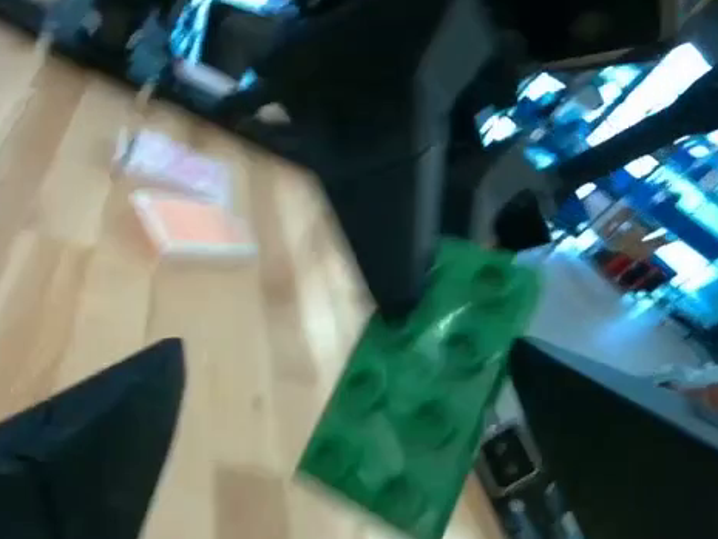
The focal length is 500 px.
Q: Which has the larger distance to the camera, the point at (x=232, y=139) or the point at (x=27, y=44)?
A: point at (x=232, y=139)
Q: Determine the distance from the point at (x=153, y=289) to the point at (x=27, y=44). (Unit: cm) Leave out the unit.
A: 34
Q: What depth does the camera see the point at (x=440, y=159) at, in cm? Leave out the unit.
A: 13
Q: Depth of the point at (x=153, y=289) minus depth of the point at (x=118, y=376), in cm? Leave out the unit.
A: 26
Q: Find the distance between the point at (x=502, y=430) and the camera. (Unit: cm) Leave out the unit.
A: 41
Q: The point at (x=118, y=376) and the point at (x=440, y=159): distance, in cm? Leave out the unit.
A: 9
